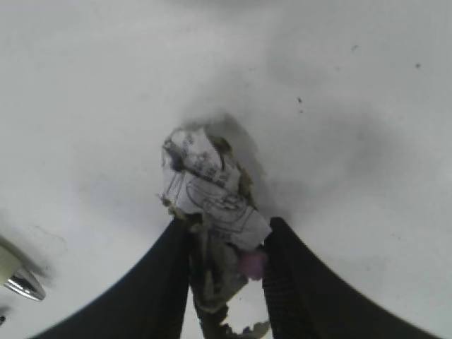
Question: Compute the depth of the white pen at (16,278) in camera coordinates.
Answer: Approximately 142 mm

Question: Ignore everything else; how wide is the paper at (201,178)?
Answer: Approximately 19 mm

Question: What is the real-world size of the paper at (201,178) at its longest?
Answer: Approximately 42 mm

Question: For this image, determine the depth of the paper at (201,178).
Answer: Approximately 99 mm

